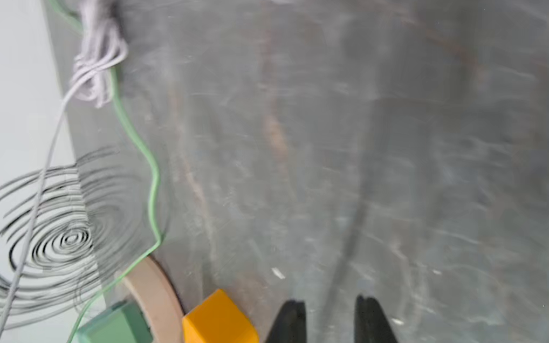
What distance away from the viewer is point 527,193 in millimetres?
96

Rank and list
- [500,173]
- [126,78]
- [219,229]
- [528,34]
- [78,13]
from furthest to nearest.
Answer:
[78,13] > [126,78] > [219,229] > [500,173] > [528,34]

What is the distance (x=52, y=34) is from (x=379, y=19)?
1.417ft

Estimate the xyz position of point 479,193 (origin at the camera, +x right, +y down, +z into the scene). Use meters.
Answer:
(0.065, 0.007, 0.108)

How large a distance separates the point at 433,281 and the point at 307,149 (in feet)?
0.234

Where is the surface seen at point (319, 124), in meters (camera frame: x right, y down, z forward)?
(0.020, -0.019, 0.152)

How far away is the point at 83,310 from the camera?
0.835 meters

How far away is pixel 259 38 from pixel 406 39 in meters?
0.075

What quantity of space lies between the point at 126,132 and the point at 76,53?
10.7 cm

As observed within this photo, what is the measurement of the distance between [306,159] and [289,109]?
0.075ft

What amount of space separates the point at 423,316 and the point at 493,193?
64 millimetres

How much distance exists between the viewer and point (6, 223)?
611 millimetres

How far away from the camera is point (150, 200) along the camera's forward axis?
355mm

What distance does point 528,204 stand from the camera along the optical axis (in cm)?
9.7

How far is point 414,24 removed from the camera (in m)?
0.102

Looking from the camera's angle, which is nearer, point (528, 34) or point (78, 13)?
point (528, 34)

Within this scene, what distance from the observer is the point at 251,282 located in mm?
259

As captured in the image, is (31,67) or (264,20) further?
(31,67)

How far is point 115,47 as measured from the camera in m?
0.272

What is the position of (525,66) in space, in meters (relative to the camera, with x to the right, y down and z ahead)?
(0.066, -0.025, 0.083)

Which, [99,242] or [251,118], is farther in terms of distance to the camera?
[99,242]

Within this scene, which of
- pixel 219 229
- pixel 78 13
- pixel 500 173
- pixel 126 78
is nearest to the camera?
pixel 500 173

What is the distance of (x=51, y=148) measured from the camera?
22.05 inches
